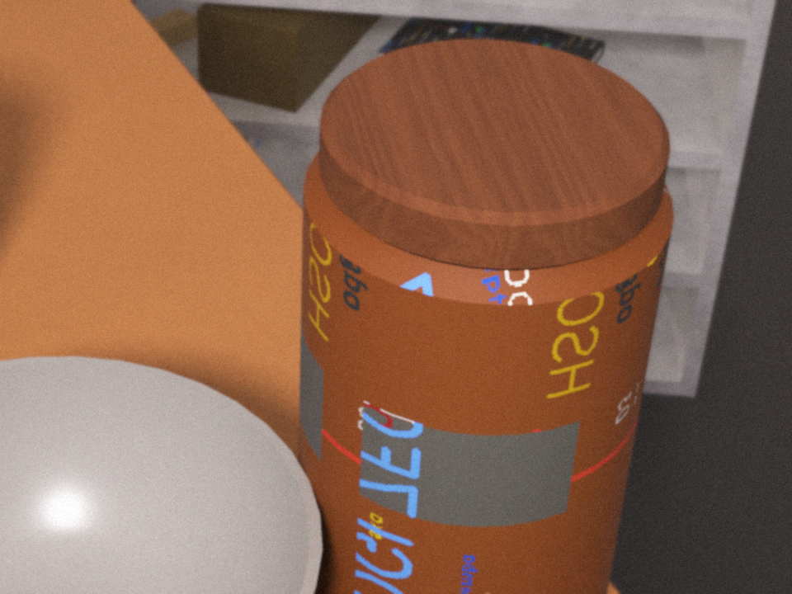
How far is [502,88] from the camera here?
15.24 inches

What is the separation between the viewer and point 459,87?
0.387 meters

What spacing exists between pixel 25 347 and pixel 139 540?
110 millimetres

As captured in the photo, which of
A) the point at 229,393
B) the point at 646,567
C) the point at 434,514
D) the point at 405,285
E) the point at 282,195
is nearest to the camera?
the point at 405,285

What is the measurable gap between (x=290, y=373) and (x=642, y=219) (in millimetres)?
201

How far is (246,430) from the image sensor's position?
43.8 centimetres

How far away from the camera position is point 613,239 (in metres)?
0.359

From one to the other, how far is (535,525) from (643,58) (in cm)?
134.8

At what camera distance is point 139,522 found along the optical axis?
0.460 metres

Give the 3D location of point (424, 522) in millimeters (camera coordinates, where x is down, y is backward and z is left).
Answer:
(53, -394, -7)

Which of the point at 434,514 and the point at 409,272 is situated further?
the point at 434,514

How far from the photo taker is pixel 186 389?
1.467 feet

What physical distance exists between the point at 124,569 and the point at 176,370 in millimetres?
95

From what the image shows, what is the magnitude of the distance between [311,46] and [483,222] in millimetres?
1245

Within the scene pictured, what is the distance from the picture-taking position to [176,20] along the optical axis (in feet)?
5.461

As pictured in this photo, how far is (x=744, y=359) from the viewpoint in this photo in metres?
1.782

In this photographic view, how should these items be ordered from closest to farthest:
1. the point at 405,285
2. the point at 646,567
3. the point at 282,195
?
the point at 405,285 → the point at 282,195 → the point at 646,567

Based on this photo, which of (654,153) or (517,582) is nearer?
(654,153)

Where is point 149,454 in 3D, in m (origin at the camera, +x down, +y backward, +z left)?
(0.043, -0.459, 0.067)

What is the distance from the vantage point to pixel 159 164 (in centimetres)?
63.6

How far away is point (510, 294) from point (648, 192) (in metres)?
0.038

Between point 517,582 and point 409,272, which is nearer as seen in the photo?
point 409,272

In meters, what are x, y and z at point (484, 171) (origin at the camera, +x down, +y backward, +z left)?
(-0.027, -0.358, -0.019)
